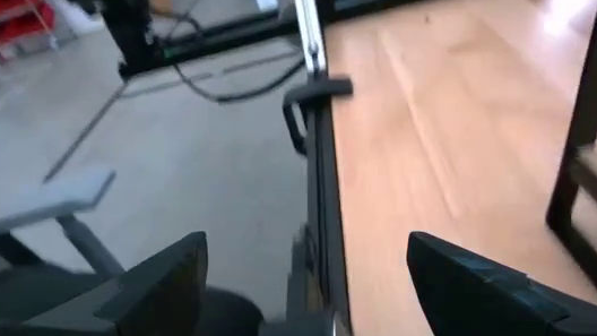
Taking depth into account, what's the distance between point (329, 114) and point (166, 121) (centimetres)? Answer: 214.2 centimetres
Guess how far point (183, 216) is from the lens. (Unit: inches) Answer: 59.7 inches
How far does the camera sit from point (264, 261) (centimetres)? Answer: 123.5 centimetres
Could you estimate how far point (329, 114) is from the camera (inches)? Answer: 11.9 inches
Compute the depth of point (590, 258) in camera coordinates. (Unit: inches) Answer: 6.2 inches
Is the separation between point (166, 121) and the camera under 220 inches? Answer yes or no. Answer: Yes
